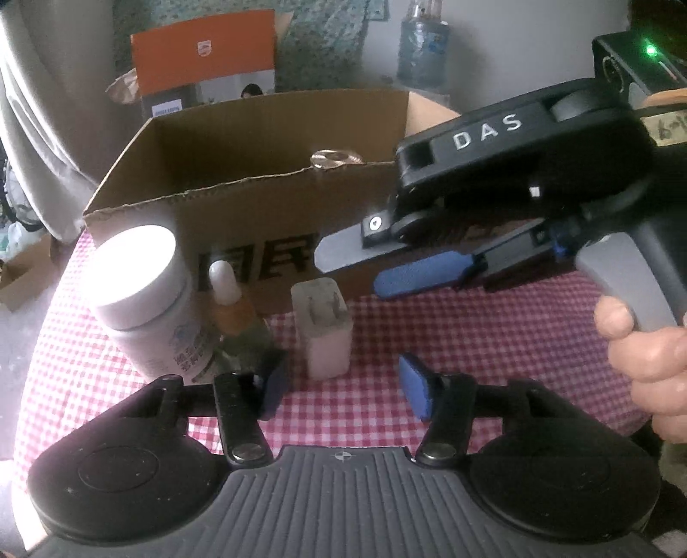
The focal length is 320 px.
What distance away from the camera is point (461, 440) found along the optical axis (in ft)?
0.21

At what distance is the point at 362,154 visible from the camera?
14.76 inches

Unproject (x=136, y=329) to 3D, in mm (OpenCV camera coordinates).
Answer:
(-86, 19, 112)

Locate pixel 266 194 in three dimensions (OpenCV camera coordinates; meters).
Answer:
(-0.040, -0.046, 0.157)

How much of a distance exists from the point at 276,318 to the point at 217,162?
0.687 feet

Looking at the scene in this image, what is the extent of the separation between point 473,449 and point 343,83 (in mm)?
1686

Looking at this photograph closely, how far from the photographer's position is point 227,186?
147 millimetres

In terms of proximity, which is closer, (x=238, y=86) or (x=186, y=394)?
(x=186, y=394)

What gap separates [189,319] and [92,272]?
5.1 cm

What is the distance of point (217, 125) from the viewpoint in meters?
0.30

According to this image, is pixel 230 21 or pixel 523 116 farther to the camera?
pixel 230 21

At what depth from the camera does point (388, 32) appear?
49.59 inches

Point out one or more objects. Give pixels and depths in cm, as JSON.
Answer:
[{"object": "box", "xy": [256, 205], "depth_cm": 16.0}, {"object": "checked cloth", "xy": [493, 342], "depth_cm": 21.8}]

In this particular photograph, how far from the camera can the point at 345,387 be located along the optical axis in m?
0.19

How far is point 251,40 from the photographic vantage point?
714 millimetres

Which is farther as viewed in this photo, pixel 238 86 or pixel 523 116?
pixel 238 86

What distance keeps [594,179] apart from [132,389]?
267mm

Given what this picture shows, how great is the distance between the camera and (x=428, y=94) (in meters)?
1.36
